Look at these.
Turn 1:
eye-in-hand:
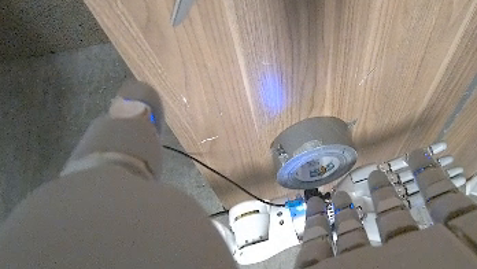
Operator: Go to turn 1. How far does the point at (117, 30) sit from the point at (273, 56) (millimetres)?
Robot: 153 millimetres.
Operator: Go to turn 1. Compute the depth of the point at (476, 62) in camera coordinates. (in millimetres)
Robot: 409 millimetres.
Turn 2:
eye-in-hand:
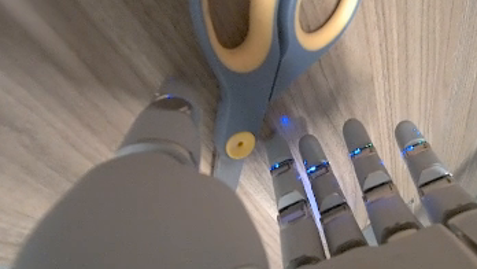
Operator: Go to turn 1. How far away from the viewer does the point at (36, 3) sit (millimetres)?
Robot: 1174 millimetres.
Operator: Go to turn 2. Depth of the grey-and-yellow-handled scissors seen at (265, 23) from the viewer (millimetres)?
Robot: 139 millimetres.
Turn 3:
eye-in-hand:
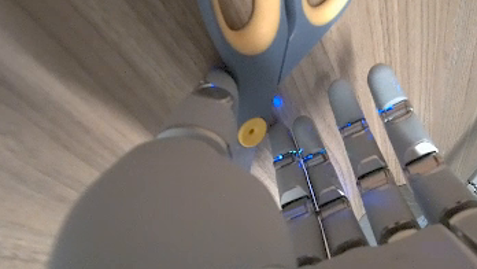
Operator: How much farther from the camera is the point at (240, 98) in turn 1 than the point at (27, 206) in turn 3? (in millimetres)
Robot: 262 millimetres.
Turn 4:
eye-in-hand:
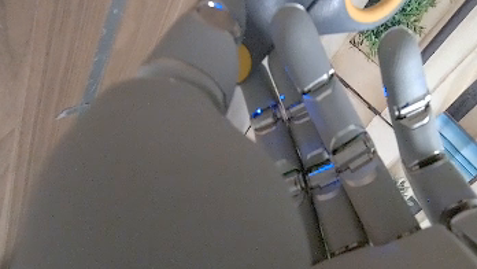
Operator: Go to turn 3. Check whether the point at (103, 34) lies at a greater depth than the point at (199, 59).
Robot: Nope.
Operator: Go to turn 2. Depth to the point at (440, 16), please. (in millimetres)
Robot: 200 millimetres.
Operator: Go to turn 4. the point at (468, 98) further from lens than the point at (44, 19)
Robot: Yep.
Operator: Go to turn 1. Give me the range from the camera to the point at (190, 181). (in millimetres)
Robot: 1080 millimetres.
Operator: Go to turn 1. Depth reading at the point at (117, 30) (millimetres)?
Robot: 319 millimetres.
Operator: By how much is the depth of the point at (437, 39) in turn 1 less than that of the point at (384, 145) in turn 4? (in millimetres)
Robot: 187 millimetres.
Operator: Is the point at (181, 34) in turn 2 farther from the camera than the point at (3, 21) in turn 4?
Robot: Nope.
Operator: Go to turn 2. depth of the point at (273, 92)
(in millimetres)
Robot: 162 millimetres.
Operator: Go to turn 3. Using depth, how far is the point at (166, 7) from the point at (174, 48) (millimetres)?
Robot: 15 millimetres.
